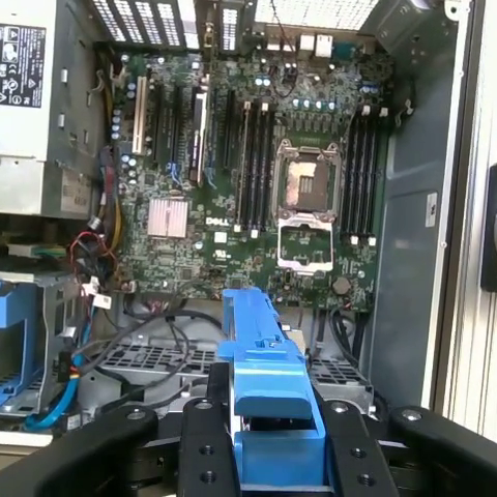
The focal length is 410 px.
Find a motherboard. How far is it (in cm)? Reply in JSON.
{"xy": [250, 155], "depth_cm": 48.0}
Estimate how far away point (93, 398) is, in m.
0.414
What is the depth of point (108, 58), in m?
0.440
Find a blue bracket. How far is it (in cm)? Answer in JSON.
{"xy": [272, 388], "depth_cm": 10.3}
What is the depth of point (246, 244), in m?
0.488
